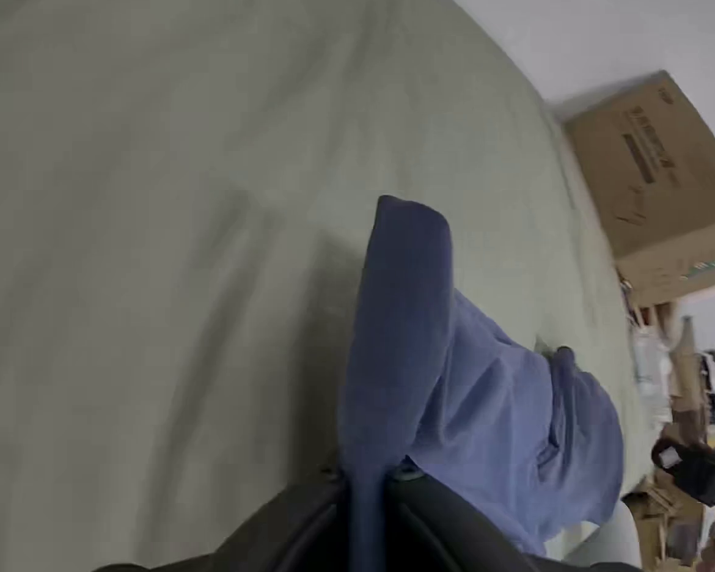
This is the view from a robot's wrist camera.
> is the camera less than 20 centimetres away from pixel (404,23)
no
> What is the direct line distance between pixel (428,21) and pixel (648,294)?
about 113.3 centimetres
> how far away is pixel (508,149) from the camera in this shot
about 42.6 centimetres
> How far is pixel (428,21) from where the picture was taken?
about 48.4 centimetres
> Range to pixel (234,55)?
about 18.9 centimetres
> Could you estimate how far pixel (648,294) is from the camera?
about 95.5 centimetres
